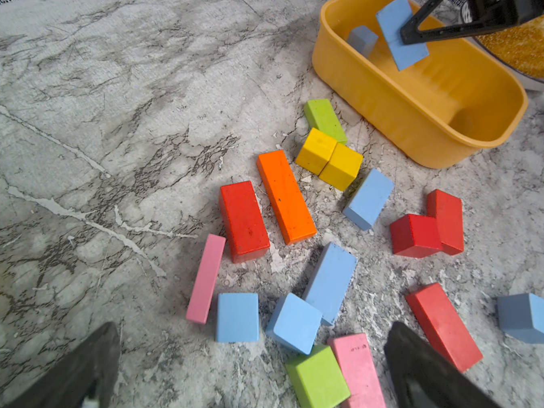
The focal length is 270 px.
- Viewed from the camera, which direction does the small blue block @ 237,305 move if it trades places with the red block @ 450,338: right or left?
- right
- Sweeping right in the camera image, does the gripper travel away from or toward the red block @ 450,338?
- toward
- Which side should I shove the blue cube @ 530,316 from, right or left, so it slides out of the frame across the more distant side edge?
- right
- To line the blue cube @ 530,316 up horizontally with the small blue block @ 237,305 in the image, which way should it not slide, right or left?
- right
